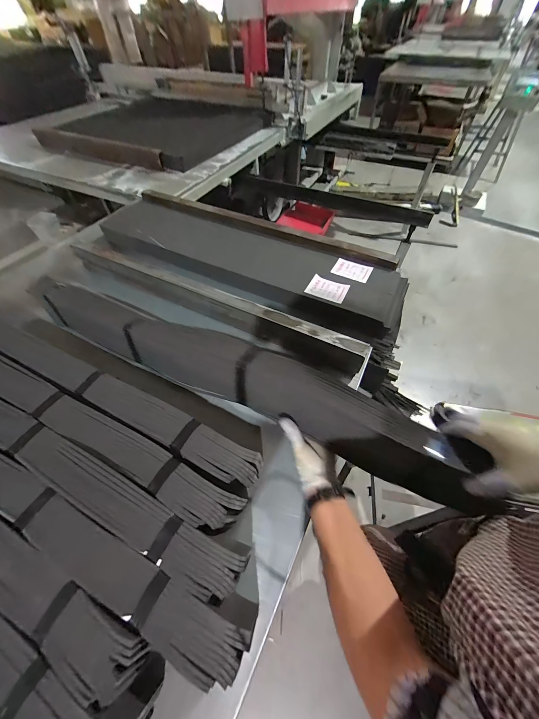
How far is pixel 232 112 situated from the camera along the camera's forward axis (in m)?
1.911

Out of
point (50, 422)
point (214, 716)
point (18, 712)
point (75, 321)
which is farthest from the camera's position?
point (75, 321)

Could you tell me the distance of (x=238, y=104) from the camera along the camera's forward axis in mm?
1825

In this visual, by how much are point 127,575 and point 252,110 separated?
2.564 metres

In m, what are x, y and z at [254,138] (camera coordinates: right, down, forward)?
(-0.092, -1.316, 1.560)

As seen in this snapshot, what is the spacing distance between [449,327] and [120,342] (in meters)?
2.232

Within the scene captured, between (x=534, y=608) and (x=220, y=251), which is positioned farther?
(x=220, y=251)

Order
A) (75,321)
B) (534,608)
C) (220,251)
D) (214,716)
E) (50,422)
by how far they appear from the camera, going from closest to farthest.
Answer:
(534,608) < (214,716) < (50,422) < (75,321) < (220,251)

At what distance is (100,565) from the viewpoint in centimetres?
33.3

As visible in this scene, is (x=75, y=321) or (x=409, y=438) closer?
(x=409, y=438)

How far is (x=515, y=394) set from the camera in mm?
1563

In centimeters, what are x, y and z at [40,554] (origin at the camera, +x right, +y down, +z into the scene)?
(-29.8, 25.4, 34.1)

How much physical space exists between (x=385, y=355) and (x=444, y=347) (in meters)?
0.681

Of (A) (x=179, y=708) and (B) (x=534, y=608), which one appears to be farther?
(A) (x=179, y=708)

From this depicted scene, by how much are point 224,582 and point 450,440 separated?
359mm

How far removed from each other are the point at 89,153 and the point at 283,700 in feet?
8.652

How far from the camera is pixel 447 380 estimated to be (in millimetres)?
1644

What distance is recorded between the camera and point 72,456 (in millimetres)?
413

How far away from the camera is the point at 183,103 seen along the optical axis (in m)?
2.001

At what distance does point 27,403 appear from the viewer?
47.0 cm

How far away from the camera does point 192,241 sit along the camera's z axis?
1.029m

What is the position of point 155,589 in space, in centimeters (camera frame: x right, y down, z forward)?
(-13.9, 28.1, 31.9)

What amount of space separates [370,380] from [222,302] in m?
1.147
